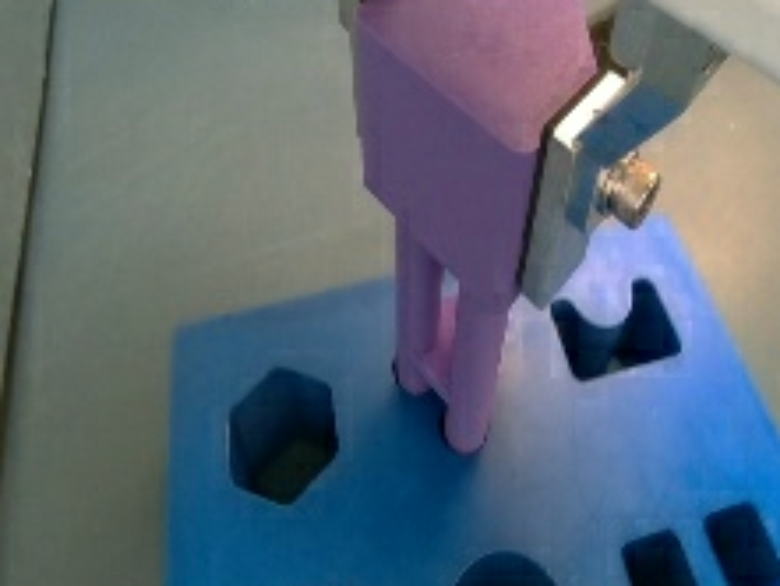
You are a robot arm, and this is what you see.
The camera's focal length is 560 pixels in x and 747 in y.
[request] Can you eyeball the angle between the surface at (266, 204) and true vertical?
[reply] 90°.
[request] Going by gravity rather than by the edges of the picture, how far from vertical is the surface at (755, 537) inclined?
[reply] 7°.
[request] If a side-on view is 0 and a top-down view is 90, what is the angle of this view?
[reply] 53°.
